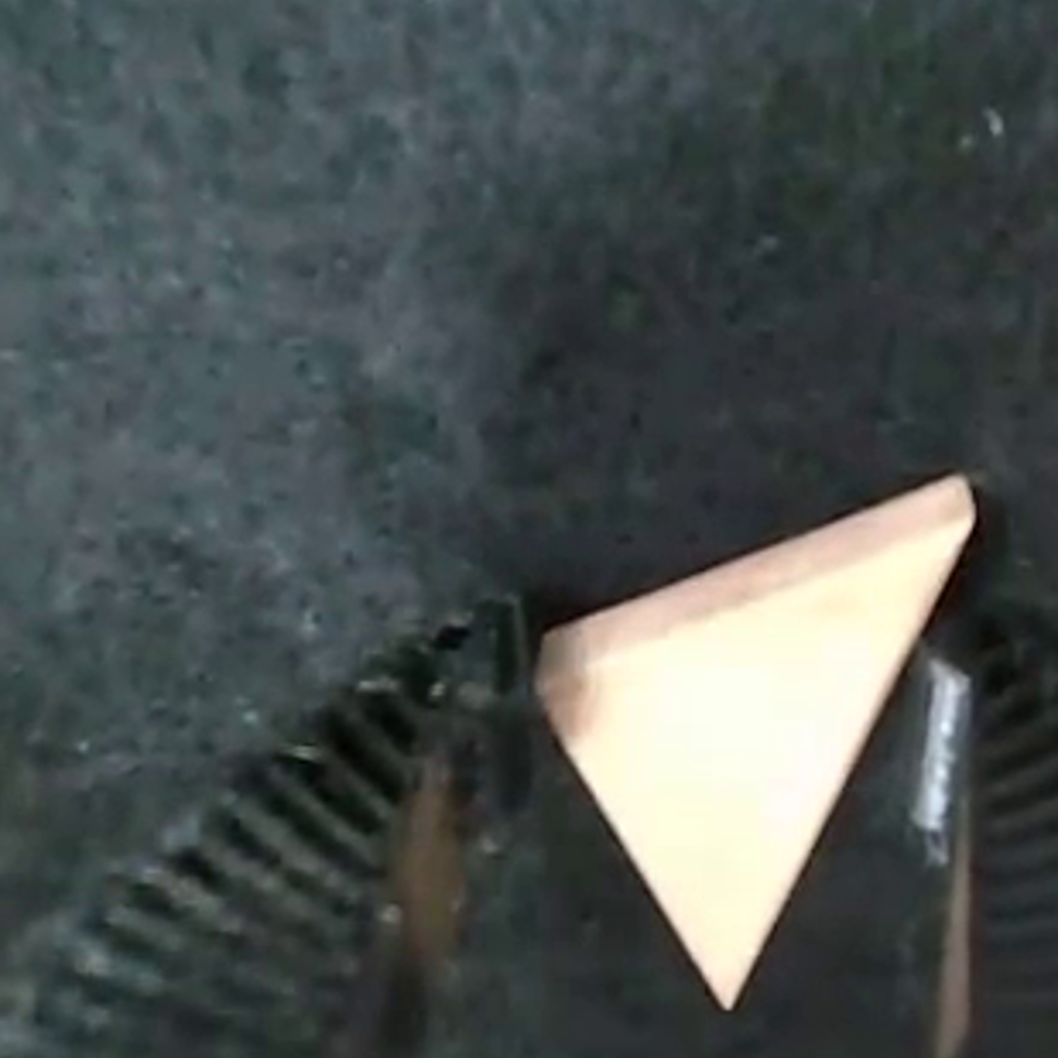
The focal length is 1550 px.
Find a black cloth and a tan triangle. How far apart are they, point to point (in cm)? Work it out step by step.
Black cloth: pixel (244, 152), depth ≈ 11.4 cm
Tan triangle: pixel (713, 703), depth ≈ 12.4 cm
Difference in the image plane ≈ 5.5 cm
Depth difference = 12.4 − 11.4 = 1.0 cm
Distance = √(difference in the image plane² + depth difference²) = √(5.5² + 1.0²) = 5.6 cm
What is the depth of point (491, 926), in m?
0.142
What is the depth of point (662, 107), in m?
0.109
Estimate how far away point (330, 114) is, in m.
0.112
